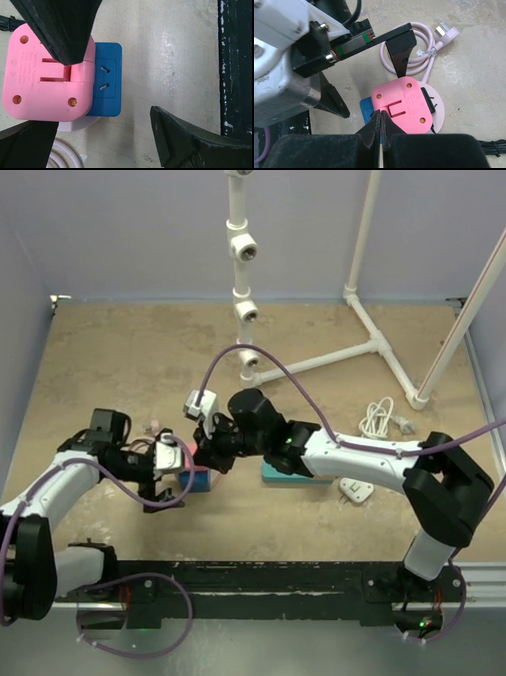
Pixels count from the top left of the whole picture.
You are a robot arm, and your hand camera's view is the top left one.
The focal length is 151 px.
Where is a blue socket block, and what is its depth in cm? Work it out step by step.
Position in the image: (106, 82)
Edge pixels: (103, 116), (106, 42)
Span in pixels = √((106 − 103)² + (116 − 42)²) = 74 px
Actual span ≈ 5.8 cm
Depth = focal length × actual span ÷ span in pixels = 151 × 5.8 ÷ 74 = 11.8 cm
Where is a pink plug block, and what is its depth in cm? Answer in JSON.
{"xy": [46, 80], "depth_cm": 9.9}
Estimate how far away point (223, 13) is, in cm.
21.6
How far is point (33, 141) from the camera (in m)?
0.098
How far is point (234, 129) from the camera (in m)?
0.191
